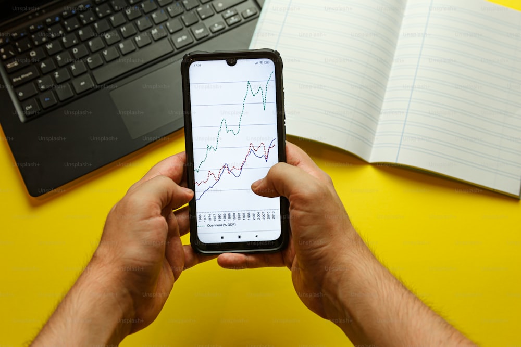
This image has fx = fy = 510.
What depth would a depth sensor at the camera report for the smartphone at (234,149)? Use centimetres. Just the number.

40.8

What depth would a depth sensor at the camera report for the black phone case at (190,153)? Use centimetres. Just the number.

40.8

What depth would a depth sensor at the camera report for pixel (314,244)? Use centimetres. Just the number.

37.7

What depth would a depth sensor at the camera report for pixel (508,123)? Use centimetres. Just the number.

45.7

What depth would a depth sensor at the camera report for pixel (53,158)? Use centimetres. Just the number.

44.2

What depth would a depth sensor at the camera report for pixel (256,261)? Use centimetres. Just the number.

41.9

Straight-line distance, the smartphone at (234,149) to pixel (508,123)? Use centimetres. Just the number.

25.1

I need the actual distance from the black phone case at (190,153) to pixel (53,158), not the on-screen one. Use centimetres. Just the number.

12.8

